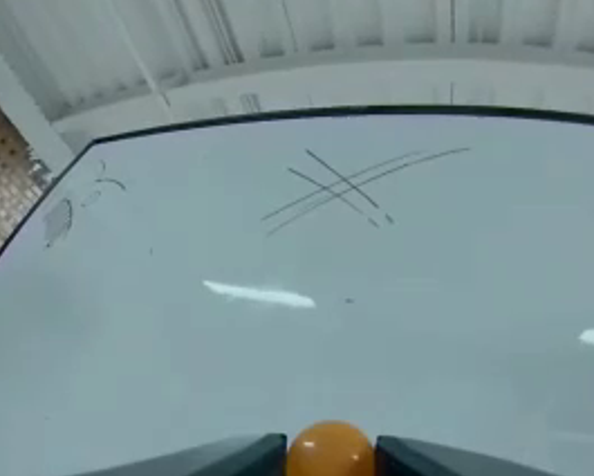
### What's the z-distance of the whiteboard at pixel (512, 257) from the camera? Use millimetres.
About 240 millimetres.

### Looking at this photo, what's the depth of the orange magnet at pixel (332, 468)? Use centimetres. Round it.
9 centimetres or so.

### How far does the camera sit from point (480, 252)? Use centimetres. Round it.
The depth is 25 centimetres.

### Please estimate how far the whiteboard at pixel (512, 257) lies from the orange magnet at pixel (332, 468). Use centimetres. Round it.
23 centimetres or so.

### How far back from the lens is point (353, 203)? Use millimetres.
331 millimetres.

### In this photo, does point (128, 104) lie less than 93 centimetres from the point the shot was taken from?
No

